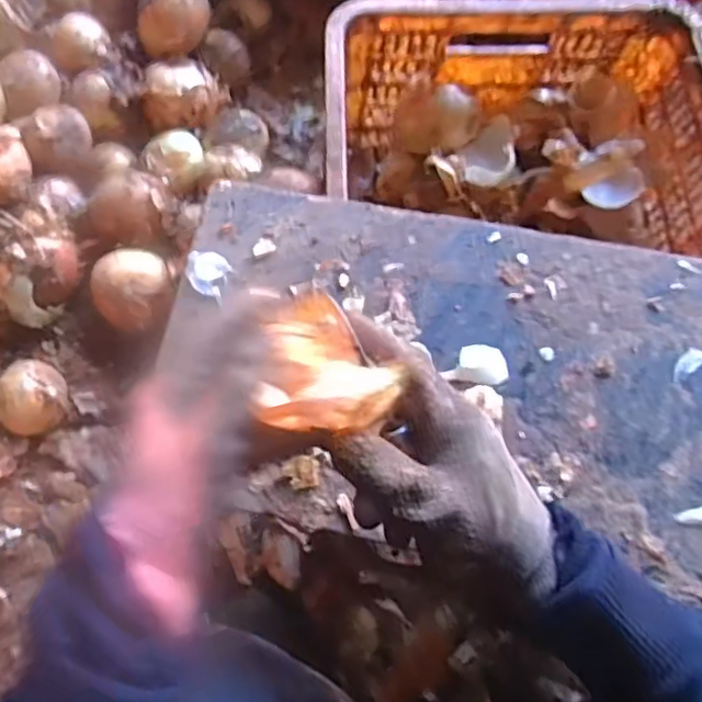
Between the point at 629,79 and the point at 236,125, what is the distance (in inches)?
17.66

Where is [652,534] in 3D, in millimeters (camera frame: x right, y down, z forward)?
(197, 118, 516)

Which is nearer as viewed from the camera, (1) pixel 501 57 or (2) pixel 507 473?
(2) pixel 507 473

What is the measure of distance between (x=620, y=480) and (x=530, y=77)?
16.97 inches

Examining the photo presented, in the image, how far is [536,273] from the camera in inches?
22.04

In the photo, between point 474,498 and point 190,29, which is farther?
point 190,29

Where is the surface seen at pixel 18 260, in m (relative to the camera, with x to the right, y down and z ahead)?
(-0.382, -0.104, 0.765)

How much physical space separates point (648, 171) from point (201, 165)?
0.501 metres

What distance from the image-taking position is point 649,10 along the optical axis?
0.653 meters

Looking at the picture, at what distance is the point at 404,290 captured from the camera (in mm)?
549

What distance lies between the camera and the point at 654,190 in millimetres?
728

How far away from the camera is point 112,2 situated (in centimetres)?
88.8

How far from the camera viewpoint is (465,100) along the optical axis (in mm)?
720

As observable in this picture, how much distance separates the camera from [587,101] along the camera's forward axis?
0.729m

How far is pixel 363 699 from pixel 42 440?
0.437 m

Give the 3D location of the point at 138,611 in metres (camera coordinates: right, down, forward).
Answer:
(-0.094, 0.113, 0.316)

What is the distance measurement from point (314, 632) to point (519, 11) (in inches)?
25.53

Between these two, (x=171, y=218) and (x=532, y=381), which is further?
(x=171, y=218)

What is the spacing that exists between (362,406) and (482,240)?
256 mm

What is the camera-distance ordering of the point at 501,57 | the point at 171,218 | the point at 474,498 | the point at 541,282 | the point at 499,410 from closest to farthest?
the point at 474,498, the point at 499,410, the point at 541,282, the point at 501,57, the point at 171,218

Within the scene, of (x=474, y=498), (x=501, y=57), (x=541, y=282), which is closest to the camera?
(x=474, y=498)

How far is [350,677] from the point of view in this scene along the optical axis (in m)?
0.764

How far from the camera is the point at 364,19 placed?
0.653 metres
